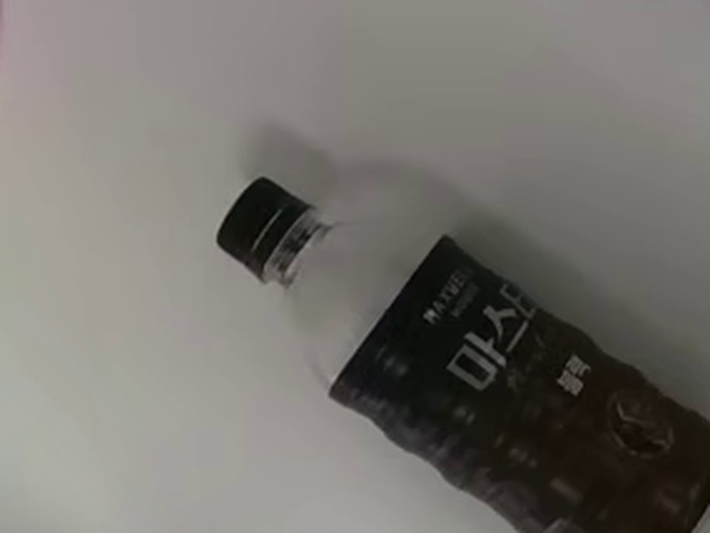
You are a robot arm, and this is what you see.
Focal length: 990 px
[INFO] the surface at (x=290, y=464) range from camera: 0.436 m
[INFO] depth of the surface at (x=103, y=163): 0.402 m
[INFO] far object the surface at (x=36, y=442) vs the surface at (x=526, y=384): the surface at (x=36, y=442)
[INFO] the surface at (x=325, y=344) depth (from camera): 0.316 m
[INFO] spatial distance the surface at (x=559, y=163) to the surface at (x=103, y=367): 0.237 m
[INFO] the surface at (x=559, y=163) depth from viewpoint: 0.330 m
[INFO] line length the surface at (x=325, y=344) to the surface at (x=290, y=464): 0.137 m
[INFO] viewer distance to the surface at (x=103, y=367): 0.454 m
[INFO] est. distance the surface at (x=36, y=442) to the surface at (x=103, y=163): 0.173 m
